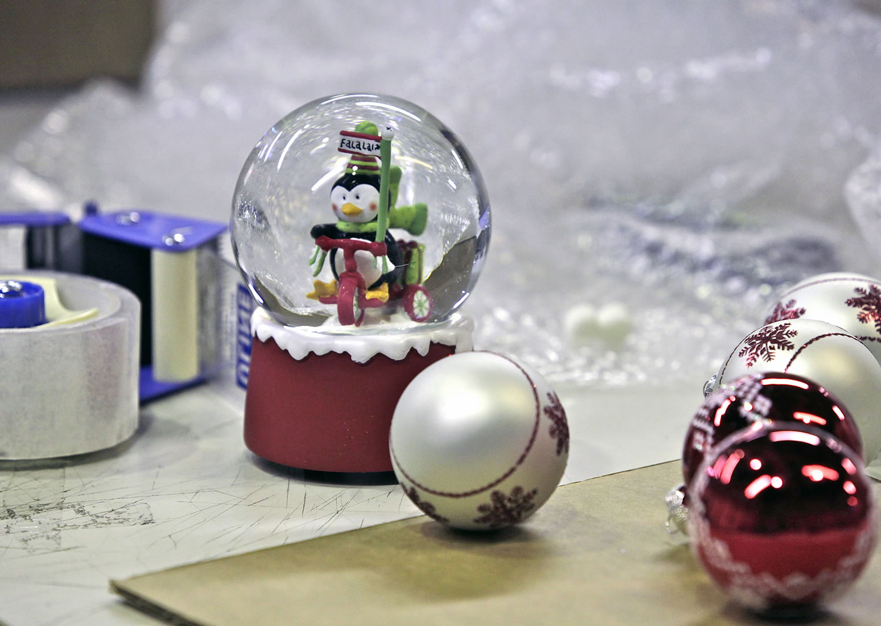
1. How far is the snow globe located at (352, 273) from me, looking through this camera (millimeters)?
585
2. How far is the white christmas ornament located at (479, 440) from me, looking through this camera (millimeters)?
511
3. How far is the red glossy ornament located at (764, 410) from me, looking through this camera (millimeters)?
498
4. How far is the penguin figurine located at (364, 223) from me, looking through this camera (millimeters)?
588
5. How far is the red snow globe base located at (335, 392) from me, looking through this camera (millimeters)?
580
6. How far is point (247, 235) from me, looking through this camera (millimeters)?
607
